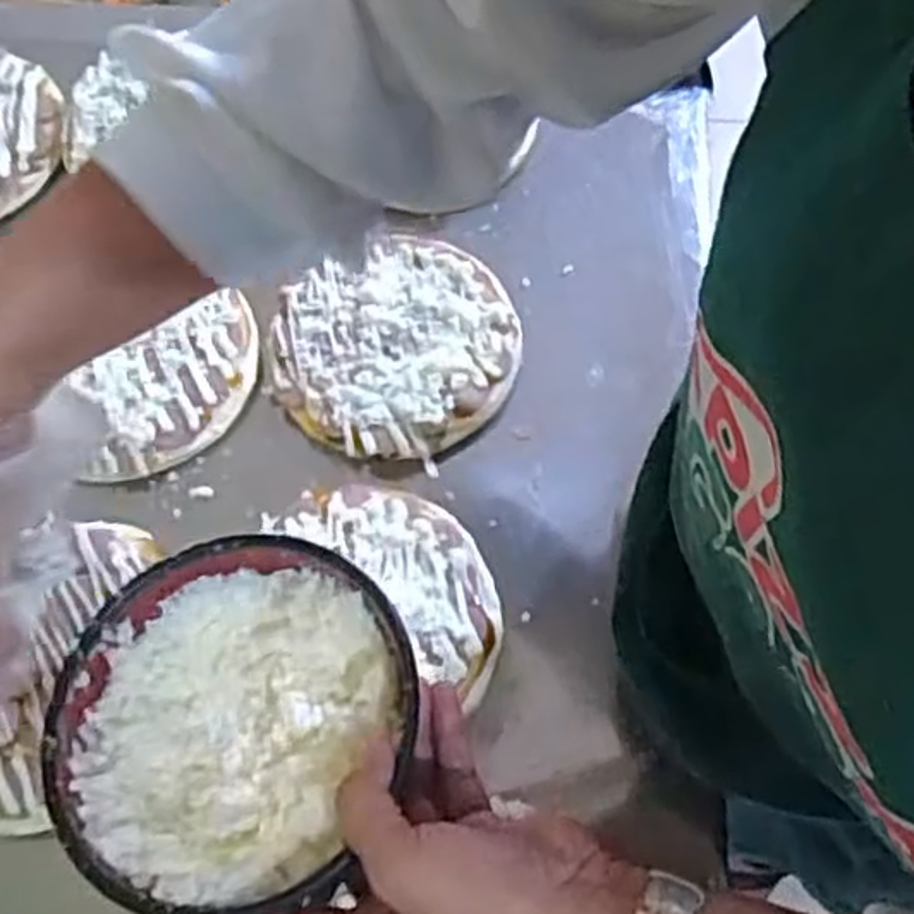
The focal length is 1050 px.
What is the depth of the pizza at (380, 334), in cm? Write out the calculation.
Endpoints: (266, 347), (524, 347)
Actual size ~ 15.8 cm
Size in pixels = 524 - 266 = 258 px
Depth = focal length * actual size / size in pixels = 1050 * 15.8 / 258 = 64.3 cm
